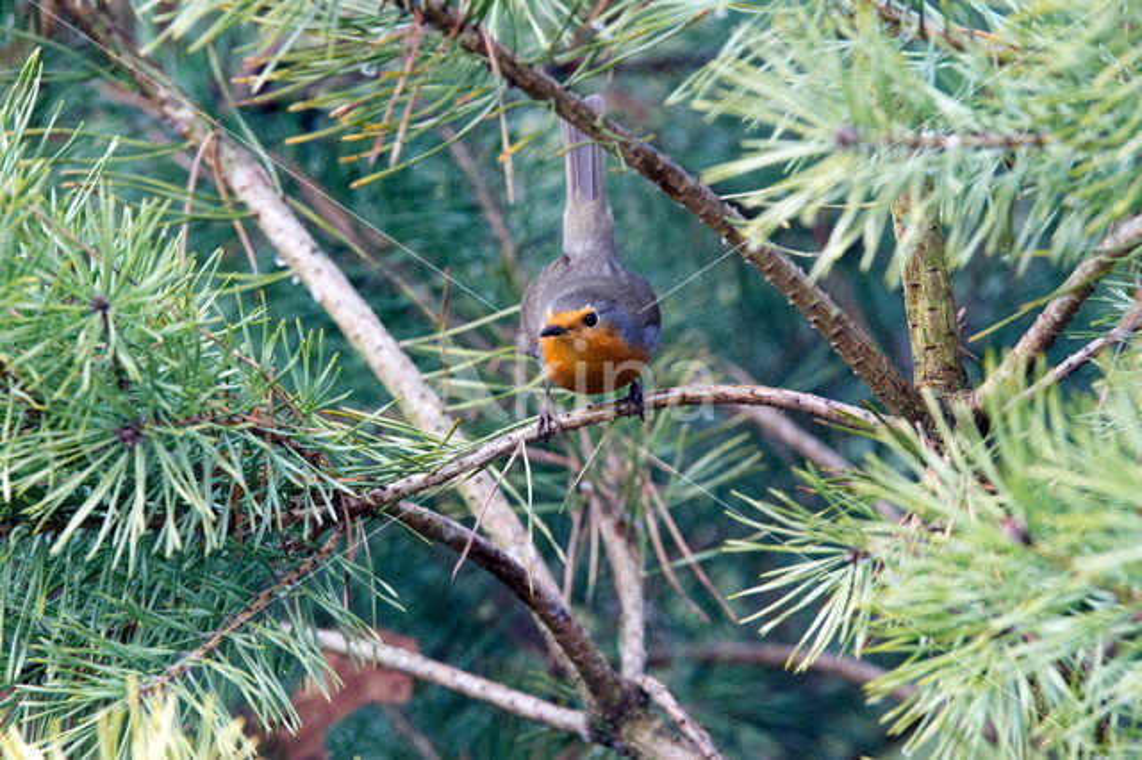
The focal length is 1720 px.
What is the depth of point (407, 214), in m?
0.655
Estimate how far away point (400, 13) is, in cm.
44.5
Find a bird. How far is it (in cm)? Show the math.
Position in the image: (587, 295)
Endpoints: (587, 99), (591, 391)
Span in pixels = √((591 − 587)² + (391 − 99)²) = 292 px
Actual span ≈ 12.0 cm
Depth = focal length × actual span ÷ span in pixels = 1720 × 12.0 ÷ 292 = 70.7 cm
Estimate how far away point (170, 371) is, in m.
0.434
